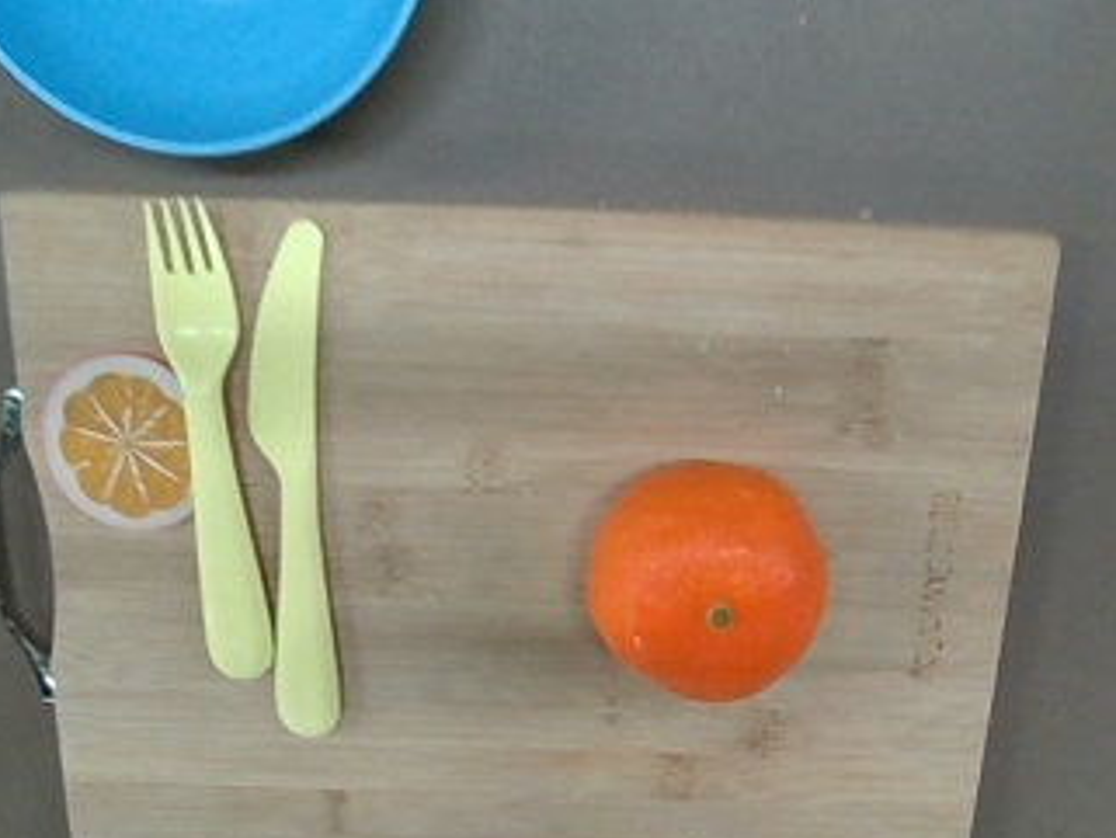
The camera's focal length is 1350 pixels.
Side to side, the width of the orange at 707,571 is about 72 millimeters.
